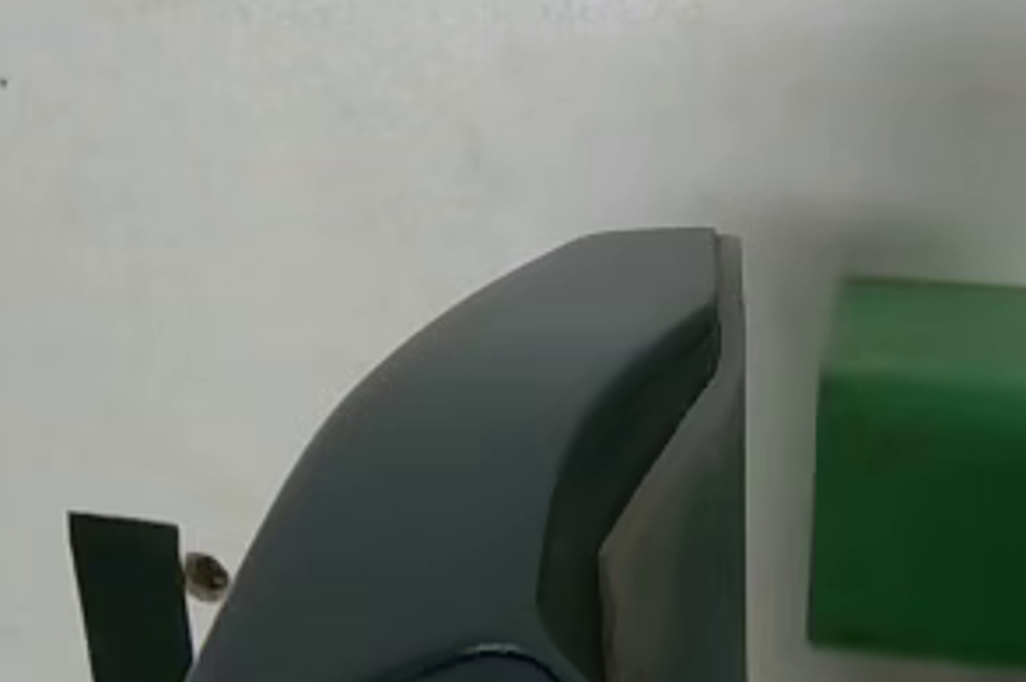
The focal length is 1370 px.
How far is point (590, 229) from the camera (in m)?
0.201
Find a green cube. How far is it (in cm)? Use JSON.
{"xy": [989, 414], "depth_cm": 15.8}
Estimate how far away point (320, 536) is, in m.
0.086
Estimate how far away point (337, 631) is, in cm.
8.0
